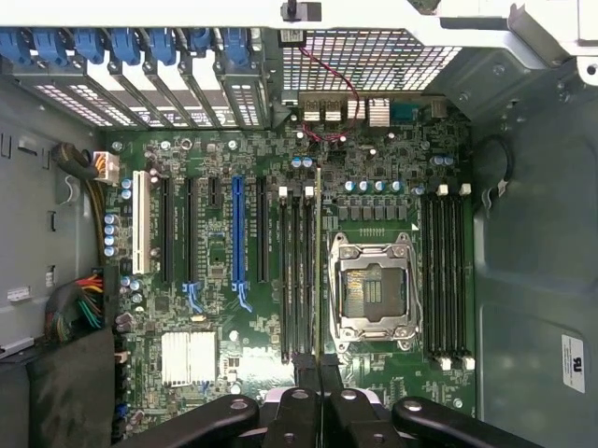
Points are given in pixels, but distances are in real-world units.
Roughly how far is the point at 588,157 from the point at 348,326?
8.09 inches

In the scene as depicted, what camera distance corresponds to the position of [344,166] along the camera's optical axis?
12.76 inches

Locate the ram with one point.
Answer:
[319, 261]

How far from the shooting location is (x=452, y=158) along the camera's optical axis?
0.327 m

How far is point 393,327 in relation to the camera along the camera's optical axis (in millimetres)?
317

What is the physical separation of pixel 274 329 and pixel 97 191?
0.189m

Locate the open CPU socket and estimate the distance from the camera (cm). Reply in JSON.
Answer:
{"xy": [374, 289], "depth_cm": 31.9}

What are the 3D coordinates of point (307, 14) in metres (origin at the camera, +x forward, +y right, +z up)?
(0.175, 0.005, 0.103)

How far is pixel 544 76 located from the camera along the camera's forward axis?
20.2 centimetres

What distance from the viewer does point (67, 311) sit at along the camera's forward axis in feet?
0.827

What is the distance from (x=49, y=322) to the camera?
24.3 centimetres

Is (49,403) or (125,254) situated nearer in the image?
(49,403)

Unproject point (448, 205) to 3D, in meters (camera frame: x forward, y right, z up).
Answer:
(0.322, 0.132, 0.020)

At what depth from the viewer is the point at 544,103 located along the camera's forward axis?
0.748 feet

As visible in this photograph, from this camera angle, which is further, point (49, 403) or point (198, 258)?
point (198, 258)

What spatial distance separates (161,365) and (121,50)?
244mm

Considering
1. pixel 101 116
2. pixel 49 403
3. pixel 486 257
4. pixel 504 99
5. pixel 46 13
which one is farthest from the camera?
pixel 486 257

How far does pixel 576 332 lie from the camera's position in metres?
0.210

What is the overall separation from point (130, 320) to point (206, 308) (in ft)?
0.213
